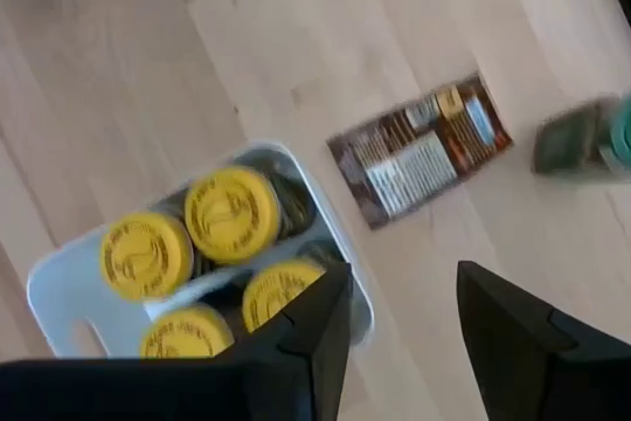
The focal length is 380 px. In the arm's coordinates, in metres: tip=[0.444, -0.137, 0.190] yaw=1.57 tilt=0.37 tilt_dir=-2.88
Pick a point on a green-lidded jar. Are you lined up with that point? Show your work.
Green-lidded jar: at (628, 135)
Going straight down, the gripper lands at: (405, 237)
Error right in the picture ~ 0.110 m
Error up in the picture ~ 0.057 m
Picture right, in the arm's axes = (cos(yaw), sin(yaw)) = (cos(1.57), sin(1.57)) = (0.001, 1.000)
Picture up, in the arm's axes = (-sin(yaw), cos(yaw)) = (-1.000, 0.001)
Move = error right * picture right + error up * picture up = 0.110 * (0.001, 1.000) + 0.057 * (-1.000, 0.001) = (-0.057, 0.110) m
New position = tip + move = (0.444, -0.137) + (-0.057, 0.110) = (0.387, -0.027) m
Length of the move = sqrt((-0.057)**2 + 0.110**2) = 0.124 m
Lined up (within 0.02 m)? 0.124 >= 0.02, so no
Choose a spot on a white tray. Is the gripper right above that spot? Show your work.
White tray: at (297, 170)
Going straight down, the gripper lands at: (405, 237)
Error right in the picture ~ -0.064 m
Error up in the picture ~ 0.045 m
Picture right, in the arm's axes = (cos(yaw), sin(yaw)) = (cos(1.57), sin(1.57)) = (0.001, 1.000)
Picture up, in the arm's axes = (-sin(yaw), cos(yaw)) = (-1.000, 0.001)
Move = error right * picture right + error up * picture up = -0.064 * (0.001, 1.000) + 0.045 * (-1.000, 0.001) = (-0.045, -0.064) m
New position = tip + move = (0.444, -0.137) + (-0.045, -0.064) = (0.399, -0.201) m
Length of the move = sqrt((-0.045)**2 + (-0.064)**2) = 0.078 m
Lined up (within 0.02 m)? 0.078 >= 0.02, so no
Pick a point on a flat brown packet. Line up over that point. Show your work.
Flat brown packet: at (422, 149)
Going straight down, the gripper lands at: (405, 237)
Error right in the picture ~ 0.013 m
Error up in the picture ~ 0.069 m
Picture right, in the arm's axes = (cos(yaw), sin(yaw)) = (cos(1.57), sin(1.57)) = (0.001, 1.000)
Picture up, in the arm's axes = (-sin(yaw), cos(yaw)) = (-1.000, 0.001)
Move = error right * picture right + error up * picture up = 0.013 * (0.001, 1.000) + 0.069 * (-1.000, 0.001) = (-0.069, 0.013) m
New position = tip + move = (0.444, -0.137) + (-0.069, 0.013) = (0.375, -0.124) m
Length of the move = sqrt((-0.069)**2 + 0.013**2) = 0.070 m
Lined up before moving (within 0.02 m)? 0.070 >= 0.02, so no
